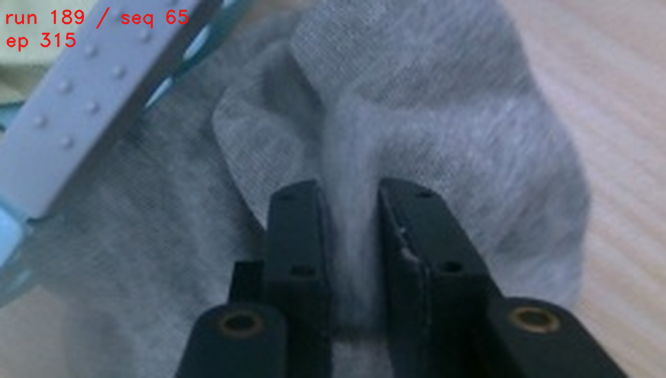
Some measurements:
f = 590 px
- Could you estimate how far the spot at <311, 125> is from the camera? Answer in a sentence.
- The z-distance from the camera to the spot at <311, 125> is 14.2cm.
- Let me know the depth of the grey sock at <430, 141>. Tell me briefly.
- The grey sock at <430, 141> is at a depth of 12.8cm.
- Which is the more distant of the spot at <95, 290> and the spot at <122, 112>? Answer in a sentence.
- Checking the spot at <95, 290> against the spot at <122, 112>, the farther from the camera turns out to be the spot at <95, 290>.
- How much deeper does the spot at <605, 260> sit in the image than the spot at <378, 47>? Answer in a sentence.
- Along the optical axis, the spot at <605, 260> is offset behind the spot at <378, 47> by 3.1cm.
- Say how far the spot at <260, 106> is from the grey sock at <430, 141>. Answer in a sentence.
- The real-world distance between the spot at <260, 106> and the grey sock at <430, 141> is approximately 4.3cm.
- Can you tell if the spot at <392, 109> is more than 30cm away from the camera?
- No
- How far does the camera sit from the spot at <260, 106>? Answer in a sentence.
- The picture puts the spot at <260, 106> at a depth of 14.5cm.
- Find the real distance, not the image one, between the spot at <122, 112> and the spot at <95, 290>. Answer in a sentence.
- The actual distance between the spot at <122, 112> and the spot at <95, 290> is close to 9.1cm.
